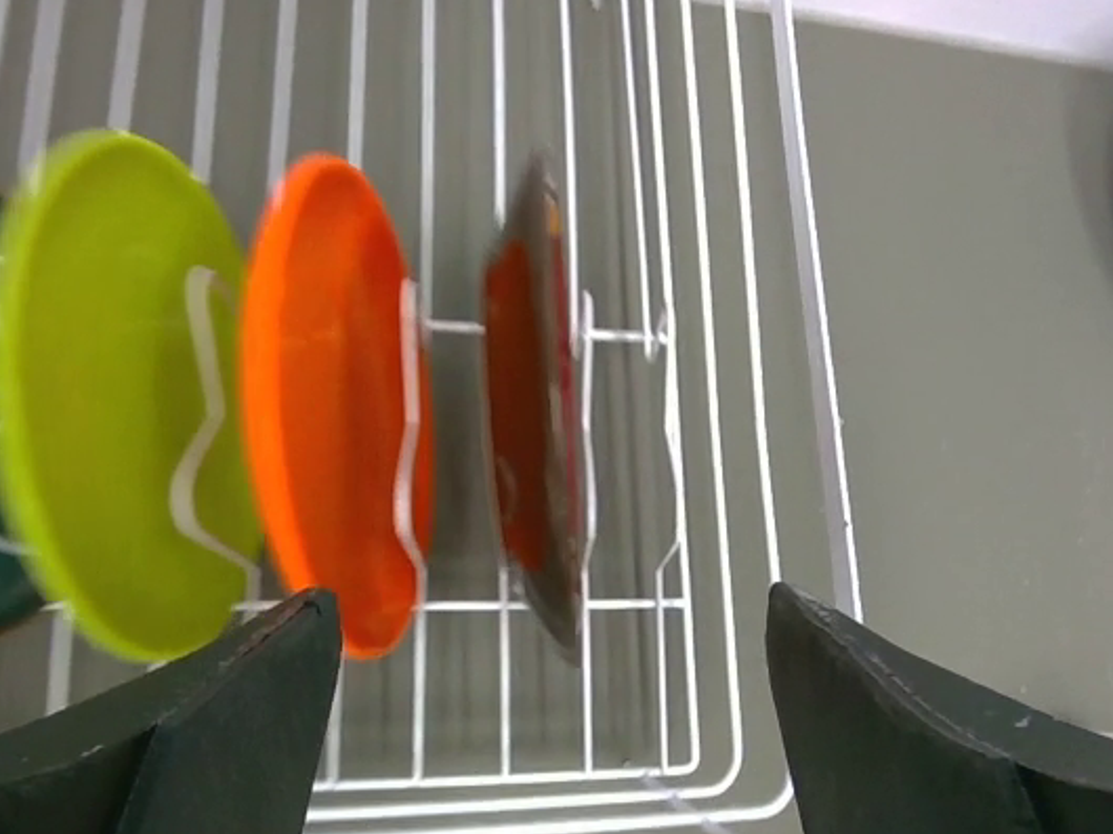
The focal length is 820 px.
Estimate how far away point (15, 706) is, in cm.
27.9
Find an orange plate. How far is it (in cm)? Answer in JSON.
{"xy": [320, 364], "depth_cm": 21.6}
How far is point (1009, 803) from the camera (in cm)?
6.8
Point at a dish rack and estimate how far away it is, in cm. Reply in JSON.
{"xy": [488, 772], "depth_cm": 31.1}
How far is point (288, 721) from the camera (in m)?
0.122
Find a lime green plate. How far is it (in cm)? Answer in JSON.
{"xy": [97, 406], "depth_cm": 20.2}
